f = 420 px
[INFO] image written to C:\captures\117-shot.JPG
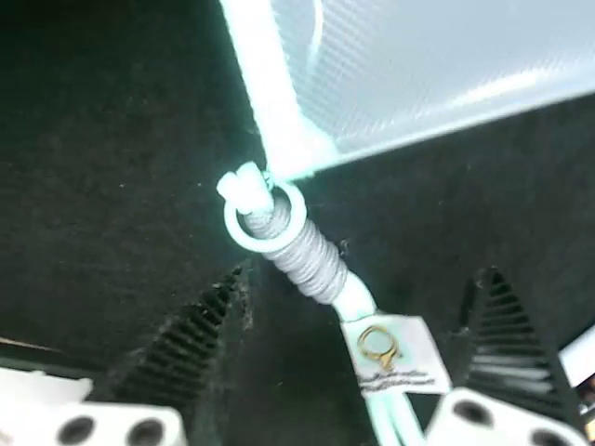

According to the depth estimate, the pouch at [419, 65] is 11.6 centimetres from the camera.
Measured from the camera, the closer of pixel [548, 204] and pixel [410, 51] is pixel [410, 51].
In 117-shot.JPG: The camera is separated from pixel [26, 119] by 11.4 centimetres.
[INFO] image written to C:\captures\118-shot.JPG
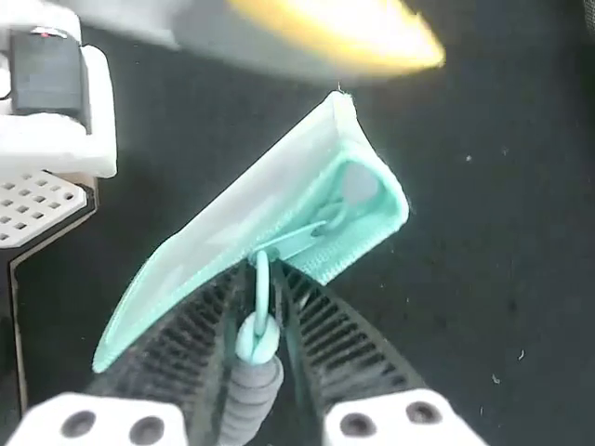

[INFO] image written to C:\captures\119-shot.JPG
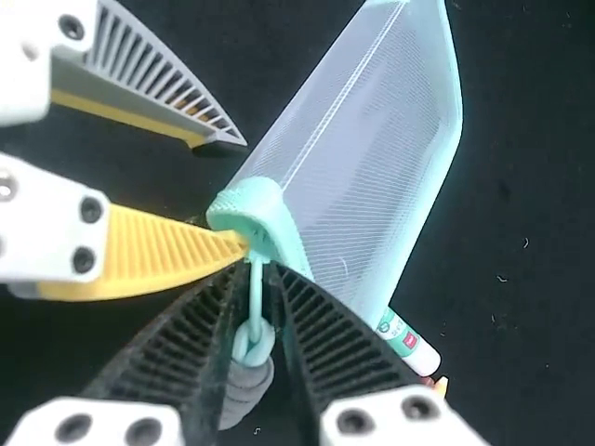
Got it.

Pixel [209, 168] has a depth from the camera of 24.8 centimetres.
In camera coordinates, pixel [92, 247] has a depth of 9.2 centimetres.
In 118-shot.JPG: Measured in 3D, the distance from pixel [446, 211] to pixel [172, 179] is 21.2 centimetres.
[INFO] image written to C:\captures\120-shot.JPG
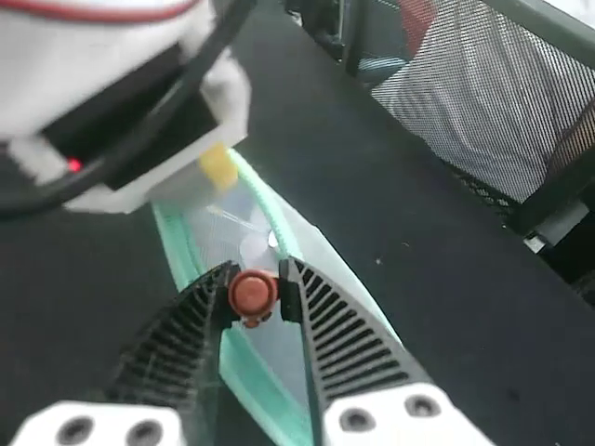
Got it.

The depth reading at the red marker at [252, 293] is 12.1 centimetres.
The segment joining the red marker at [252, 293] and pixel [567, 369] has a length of 32.9 centimetres.
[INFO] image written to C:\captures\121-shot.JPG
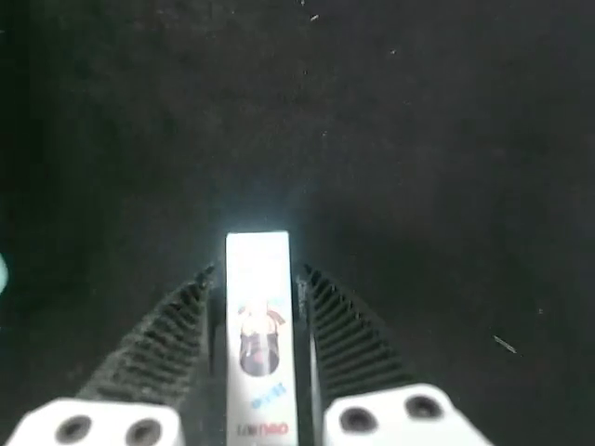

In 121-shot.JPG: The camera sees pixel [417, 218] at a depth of 16.4 centimetres.
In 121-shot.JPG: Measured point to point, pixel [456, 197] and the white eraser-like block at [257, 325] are 9.5 centimetres apart.
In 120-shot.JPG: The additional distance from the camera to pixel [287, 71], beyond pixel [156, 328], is 37.7 centimetres.
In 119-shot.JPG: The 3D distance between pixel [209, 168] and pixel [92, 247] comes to 16.1 centimetres.
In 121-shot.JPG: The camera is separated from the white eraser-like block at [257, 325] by 12.1 centimetres.
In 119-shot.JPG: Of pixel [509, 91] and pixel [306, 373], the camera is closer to pixel [306, 373].
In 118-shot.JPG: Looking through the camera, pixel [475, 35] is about 35.8 centimetres away.
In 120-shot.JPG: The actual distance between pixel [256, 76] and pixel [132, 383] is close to 41.0 centimetres.
